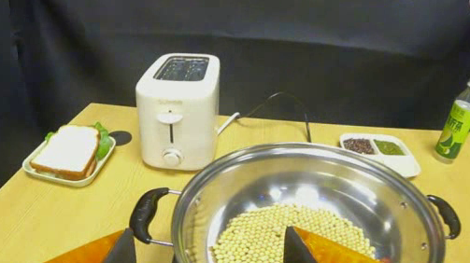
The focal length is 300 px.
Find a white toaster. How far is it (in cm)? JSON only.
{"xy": [179, 82], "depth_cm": 45.6}
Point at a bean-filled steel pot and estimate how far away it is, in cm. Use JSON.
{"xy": [313, 175], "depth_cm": 34.1}
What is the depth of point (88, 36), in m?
0.663
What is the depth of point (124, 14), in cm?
64.0
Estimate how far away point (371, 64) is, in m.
0.669
